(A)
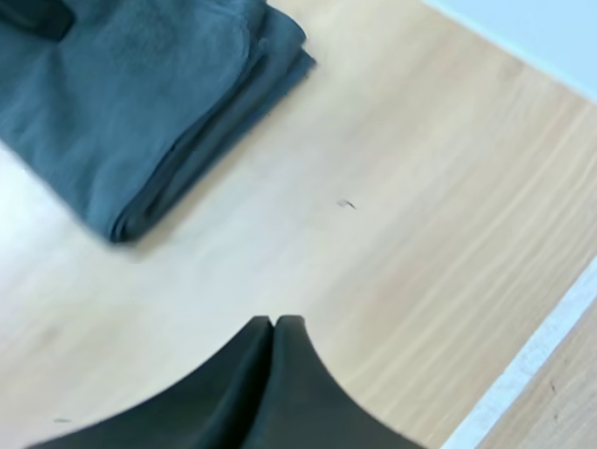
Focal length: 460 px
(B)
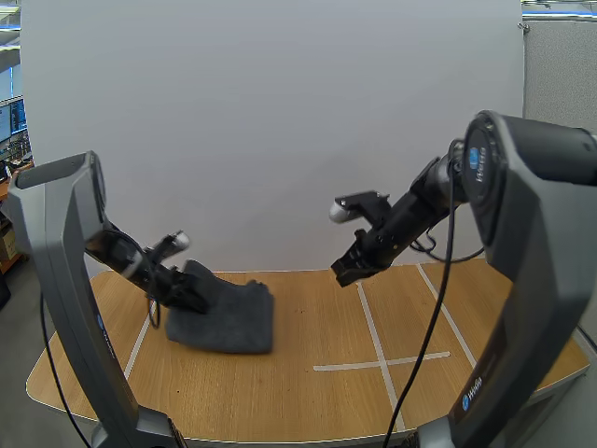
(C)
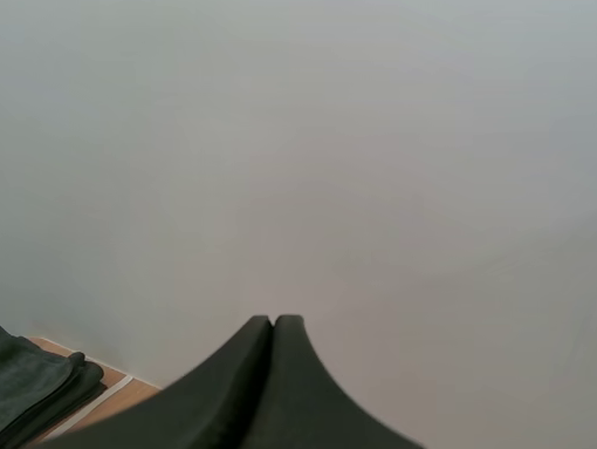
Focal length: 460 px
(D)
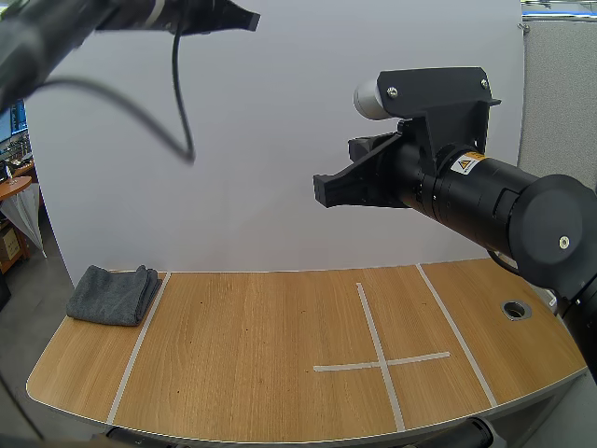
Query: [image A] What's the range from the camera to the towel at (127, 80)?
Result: That's 31.0 cm.
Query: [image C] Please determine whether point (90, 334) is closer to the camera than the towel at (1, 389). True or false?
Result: false
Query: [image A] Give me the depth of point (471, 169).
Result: Around 26.1 cm.
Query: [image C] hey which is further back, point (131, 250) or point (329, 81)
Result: Point (131, 250), by depth.
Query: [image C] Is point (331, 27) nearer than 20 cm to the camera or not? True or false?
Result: false
